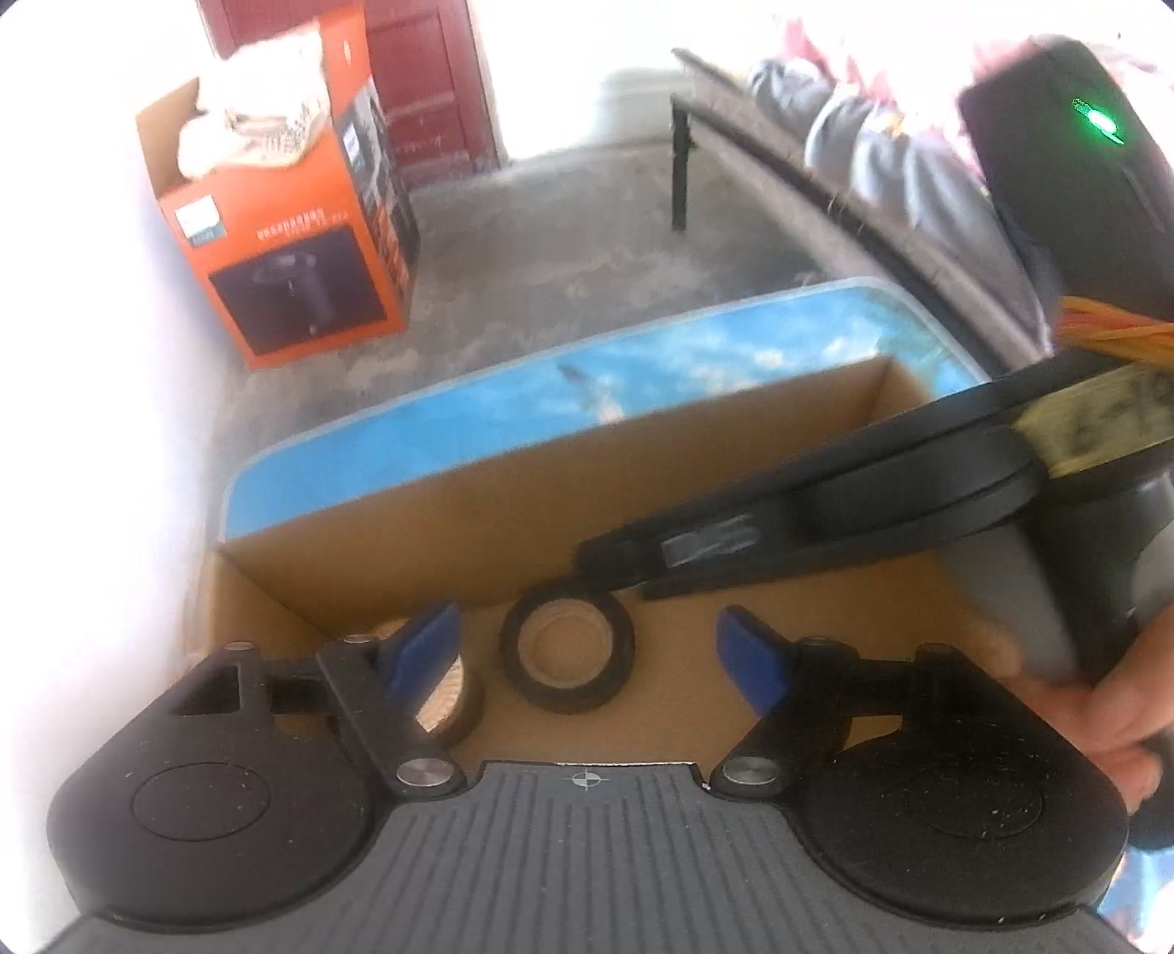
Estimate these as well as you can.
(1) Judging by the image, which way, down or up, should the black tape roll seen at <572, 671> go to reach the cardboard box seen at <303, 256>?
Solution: Up.
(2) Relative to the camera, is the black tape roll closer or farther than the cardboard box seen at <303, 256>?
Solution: Closer.
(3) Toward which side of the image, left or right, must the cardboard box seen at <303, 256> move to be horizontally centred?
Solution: Right.
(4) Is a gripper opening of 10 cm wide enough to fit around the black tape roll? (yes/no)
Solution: Yes.
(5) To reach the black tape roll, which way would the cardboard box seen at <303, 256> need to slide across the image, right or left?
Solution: Right.
